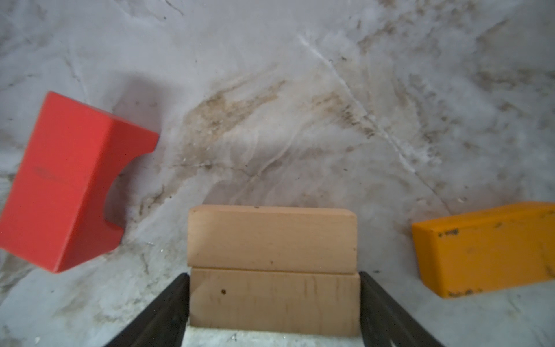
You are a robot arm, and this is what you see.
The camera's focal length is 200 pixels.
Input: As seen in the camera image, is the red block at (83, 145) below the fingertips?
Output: no
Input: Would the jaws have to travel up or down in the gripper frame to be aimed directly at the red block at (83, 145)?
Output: up
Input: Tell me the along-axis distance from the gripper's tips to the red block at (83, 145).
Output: 0.9 centimeters
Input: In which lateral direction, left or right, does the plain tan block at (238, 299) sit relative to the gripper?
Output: left
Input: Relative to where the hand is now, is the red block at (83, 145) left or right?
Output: left
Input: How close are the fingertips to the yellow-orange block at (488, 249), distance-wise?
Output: 9.4 centimeters
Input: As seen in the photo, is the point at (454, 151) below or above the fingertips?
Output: above
